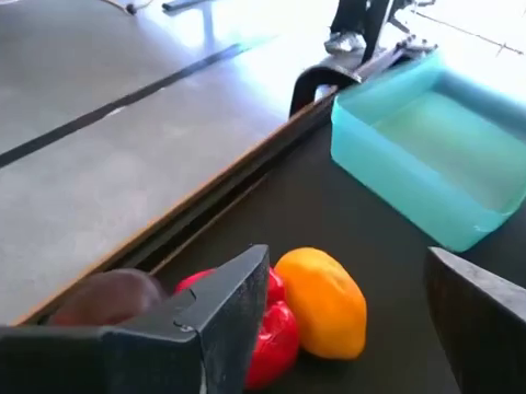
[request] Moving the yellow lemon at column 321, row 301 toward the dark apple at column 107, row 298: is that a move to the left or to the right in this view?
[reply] Left
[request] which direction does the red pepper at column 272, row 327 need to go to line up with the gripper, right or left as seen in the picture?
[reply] Right
